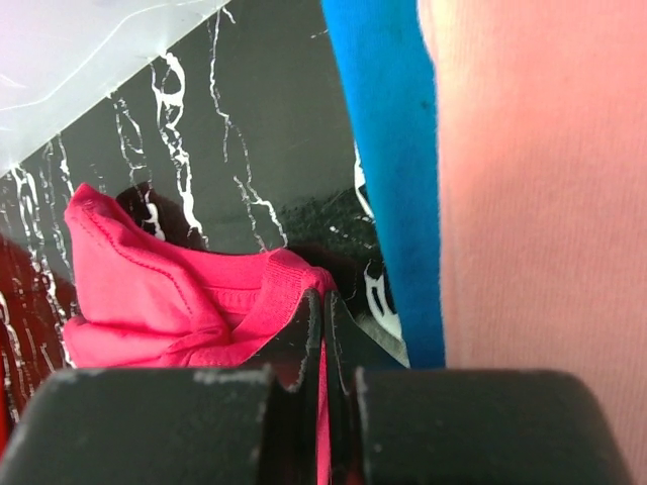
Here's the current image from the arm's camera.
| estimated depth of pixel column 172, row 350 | 185 mm |
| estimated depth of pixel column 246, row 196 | 179 mm |
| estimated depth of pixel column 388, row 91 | 114 mm |
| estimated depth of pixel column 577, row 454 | 30 mm |
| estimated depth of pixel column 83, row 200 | 215 mm |
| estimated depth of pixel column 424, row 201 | 113 mm |
